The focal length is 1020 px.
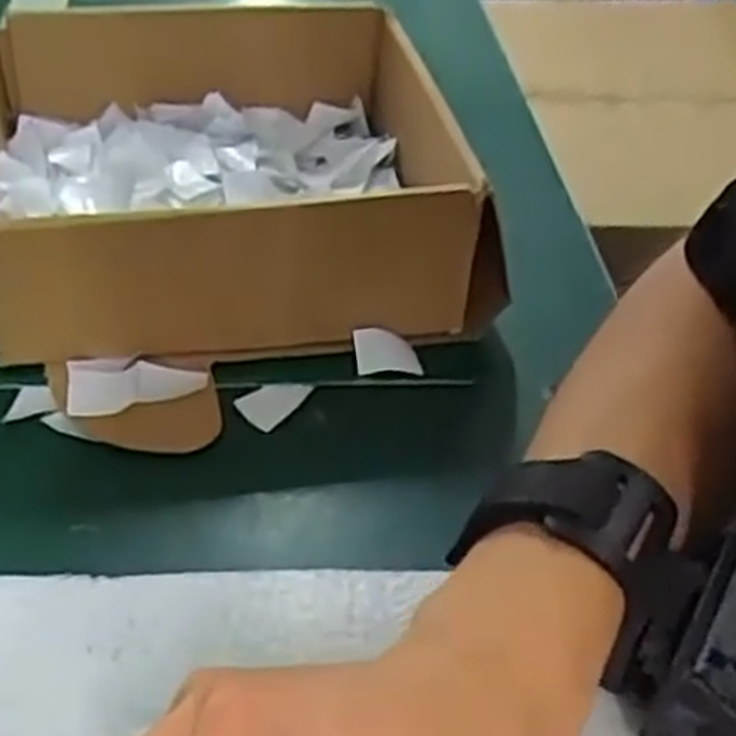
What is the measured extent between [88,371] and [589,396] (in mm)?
197

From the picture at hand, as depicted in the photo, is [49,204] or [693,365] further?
[49,204]

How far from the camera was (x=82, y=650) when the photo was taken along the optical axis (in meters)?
0.307

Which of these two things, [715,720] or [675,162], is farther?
[675,162]

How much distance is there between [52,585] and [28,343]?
12.5 centimetres

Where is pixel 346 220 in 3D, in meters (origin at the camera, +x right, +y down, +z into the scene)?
(-0.009, -0.056, 0.405)

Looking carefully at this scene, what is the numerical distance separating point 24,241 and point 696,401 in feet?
0.800

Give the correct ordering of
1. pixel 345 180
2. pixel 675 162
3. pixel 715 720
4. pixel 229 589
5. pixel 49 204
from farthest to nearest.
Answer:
1. pixel 675 162
2. pixel 345 180
3. pixel 49 204
4. pixel 229 589
5. pixel 715 720

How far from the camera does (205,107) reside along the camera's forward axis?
1.796 feet

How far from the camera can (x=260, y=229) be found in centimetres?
39.6

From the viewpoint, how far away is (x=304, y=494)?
1.233 ft

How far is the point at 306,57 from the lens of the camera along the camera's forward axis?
593mm

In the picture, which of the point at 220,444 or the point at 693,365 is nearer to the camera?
the point at 693,365

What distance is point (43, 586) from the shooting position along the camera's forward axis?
0.323m

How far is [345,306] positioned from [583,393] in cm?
12.0

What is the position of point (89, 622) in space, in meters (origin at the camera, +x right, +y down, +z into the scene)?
(-0.088, 0.080, 0.313)

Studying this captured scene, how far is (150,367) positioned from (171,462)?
51 mm

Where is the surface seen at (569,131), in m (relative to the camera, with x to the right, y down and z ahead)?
(0.163, -0.192, 0.876)

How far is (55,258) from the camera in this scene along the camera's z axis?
0.386 m

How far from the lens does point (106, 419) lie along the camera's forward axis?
39.8 cm

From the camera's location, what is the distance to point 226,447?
0.395m

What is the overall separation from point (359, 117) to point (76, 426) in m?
0.256

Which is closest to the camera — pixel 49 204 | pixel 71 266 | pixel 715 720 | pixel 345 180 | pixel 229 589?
pixel 715 720
